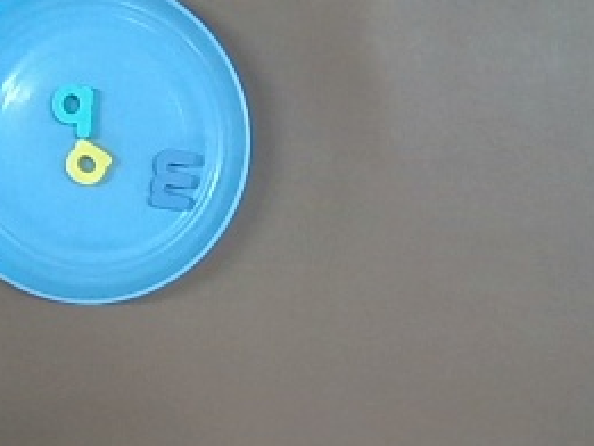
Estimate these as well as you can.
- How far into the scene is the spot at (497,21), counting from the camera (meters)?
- Approximately 0.560m.
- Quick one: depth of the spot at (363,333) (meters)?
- Close to 0.574m.
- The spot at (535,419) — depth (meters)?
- The spot at (535,419) sits about 0.586m away.
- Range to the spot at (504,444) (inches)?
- That's 23.1in.
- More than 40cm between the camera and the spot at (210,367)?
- yes
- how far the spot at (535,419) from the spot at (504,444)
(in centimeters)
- That's roughly 2.7cm.
